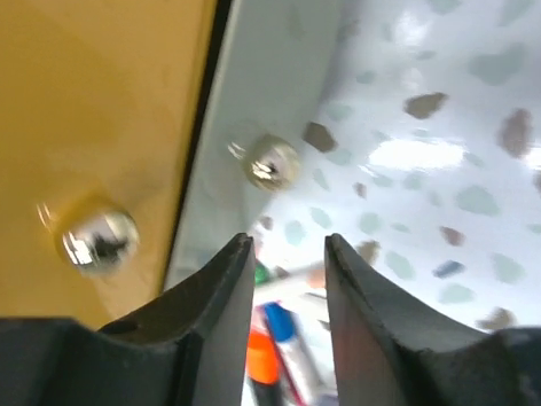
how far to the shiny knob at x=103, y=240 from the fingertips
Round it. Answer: Roughly 0.06 m.
